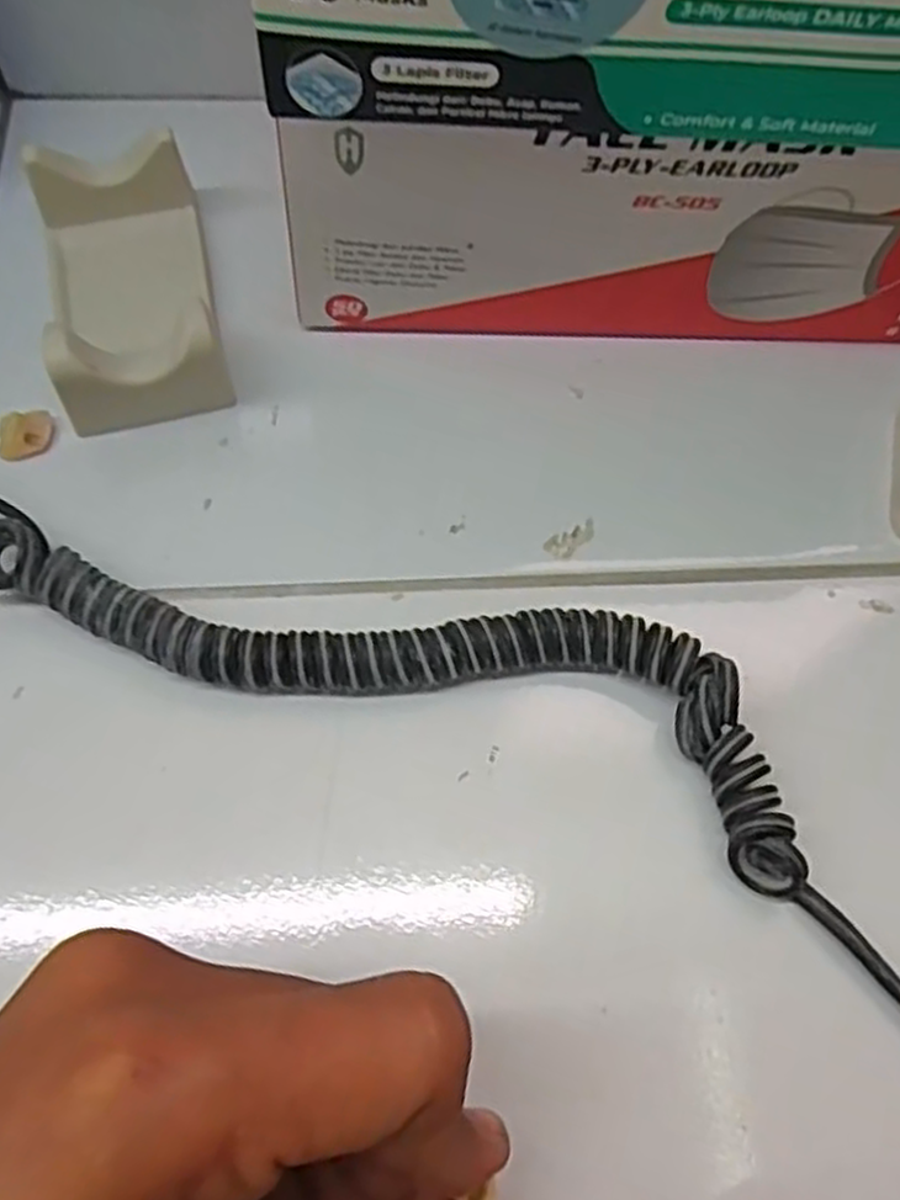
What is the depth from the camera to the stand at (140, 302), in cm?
26.4
